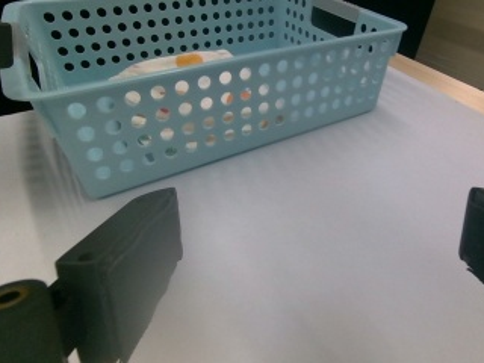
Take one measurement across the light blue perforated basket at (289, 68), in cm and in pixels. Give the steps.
Actual span ≈ 27.4 cm
Opposite edges: (17, 99), (377, 99)
Apparent span = 377 − 17 = 360 px
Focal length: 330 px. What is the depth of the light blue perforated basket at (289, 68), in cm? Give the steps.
Distance from the camera = focal length × actual span / apparent span = 330 × 27.4 / 360 = 25.1 cm
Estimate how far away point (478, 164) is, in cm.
27.5
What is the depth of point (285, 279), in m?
0.188
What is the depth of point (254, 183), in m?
0.247
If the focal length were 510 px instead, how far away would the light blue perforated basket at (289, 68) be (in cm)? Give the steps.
Distance from the camera = focal length × actual span / apparent span = 510 × 27.4 / 360 = 38.8 cm
